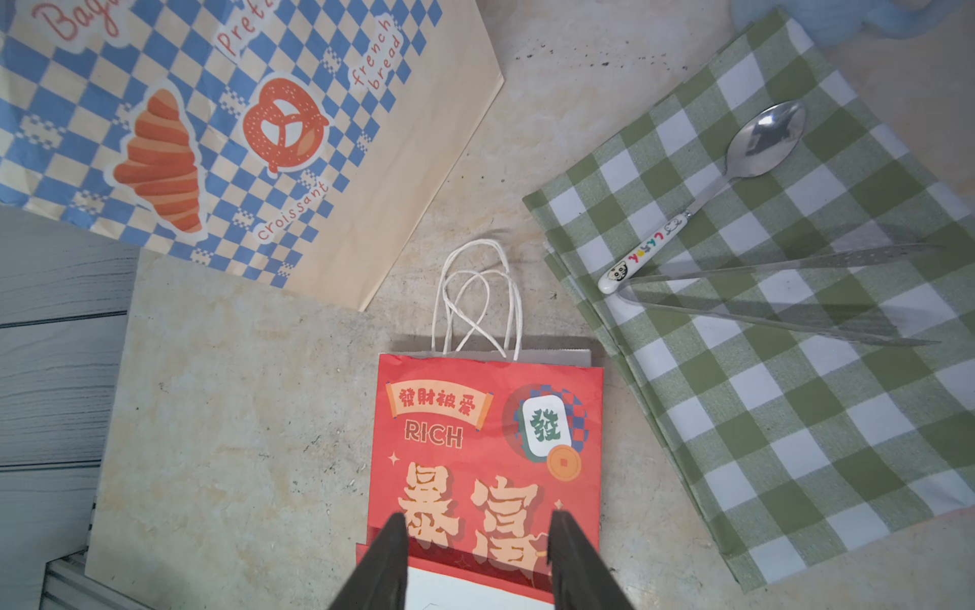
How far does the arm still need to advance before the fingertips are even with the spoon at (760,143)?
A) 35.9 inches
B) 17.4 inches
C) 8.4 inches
C
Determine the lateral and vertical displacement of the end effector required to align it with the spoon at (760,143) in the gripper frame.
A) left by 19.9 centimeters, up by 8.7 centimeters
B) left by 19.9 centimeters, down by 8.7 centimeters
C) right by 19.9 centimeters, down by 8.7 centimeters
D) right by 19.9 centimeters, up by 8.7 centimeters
D
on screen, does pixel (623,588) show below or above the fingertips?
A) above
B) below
B
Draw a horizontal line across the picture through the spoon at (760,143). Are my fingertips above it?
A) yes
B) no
B
